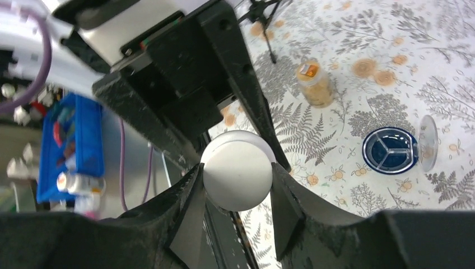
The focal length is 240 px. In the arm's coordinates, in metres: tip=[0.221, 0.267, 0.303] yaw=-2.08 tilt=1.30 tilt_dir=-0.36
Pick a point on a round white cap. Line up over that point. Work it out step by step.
Round white cap: at (238, 166)
Where the gripper would land: (238, 167)
Error right in the image ≈ 0.008 m
Error up in the image ≈ -0.005 m
Image right, in the arm's axes = (cos(yaw), sin(yaw)) = (cos(-2.08), sin(-2.08)) = (-0.487, -0.873)
Image up, in the arm's axes = (-sin(yaw), cos(yaw)) = (0.873, -0.487)
Move = error right × image right + error up × image up = 0.008 × (-0.487, -0.873) + (-0.005) × (0.873, -0.487) = (-0.008, -0.005) m
New position = tip + move = (0.221, 0.267) + (-0.008, -0.005) = (0.213, 0.262) m
Length of the move = √((-0.008)² + (-0.005)²) = 0.009 m
Lined up before the move (within 0.02 m)? 0.009 < 0.02, so yes
